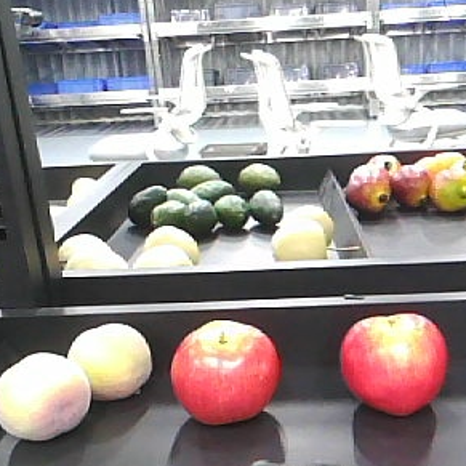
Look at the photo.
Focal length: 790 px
**Question:** If the left and right halves of the photo were swapped, would the red apple end up in the left half?
**Answer:** yes

**Question:** Someone directly in front of the camera, looking back at it, wants to face the red apple. Should they turn right or left?
**Answer:** left

